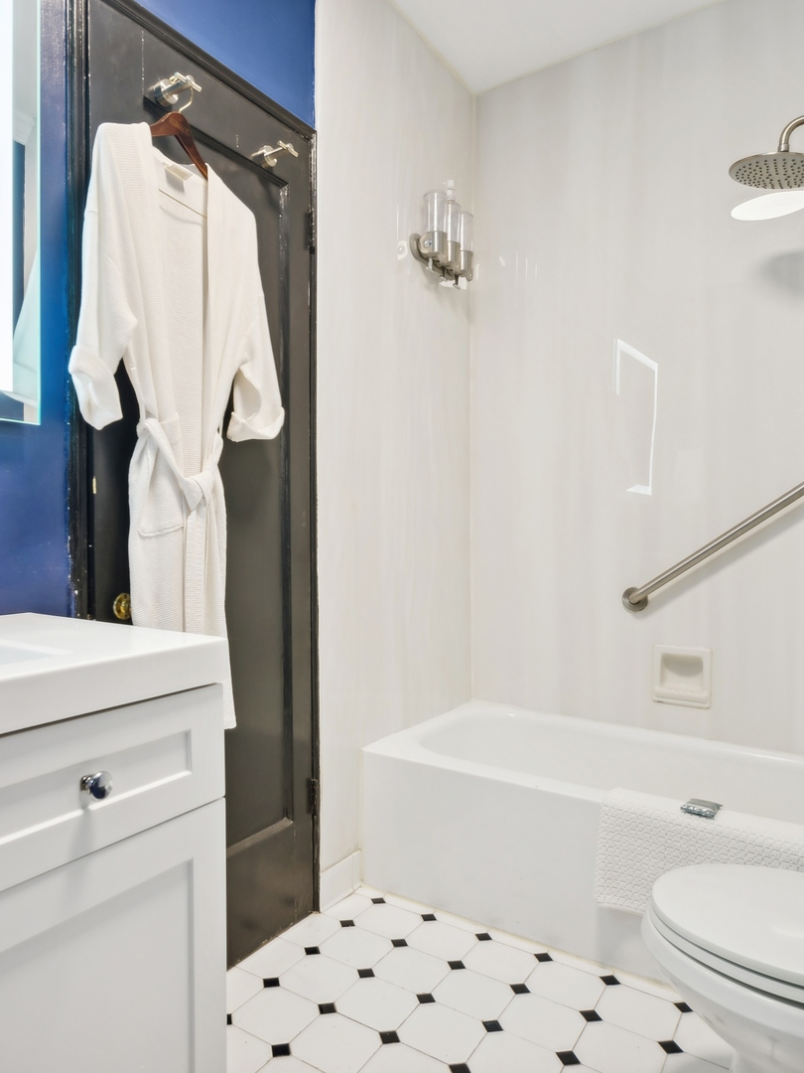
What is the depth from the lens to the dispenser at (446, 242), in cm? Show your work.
Edges: (452, 184), (454, 284)
Physical size across the line of sight ≈ 34.0 cm
Apparent size = √((454 − 452)² + (284 − 184)²) = 100 px
Focal length ≈ 670 px
Depth = focal length × physical size / apparent size = 670 × 34.0 / 100 = 227.8 cm
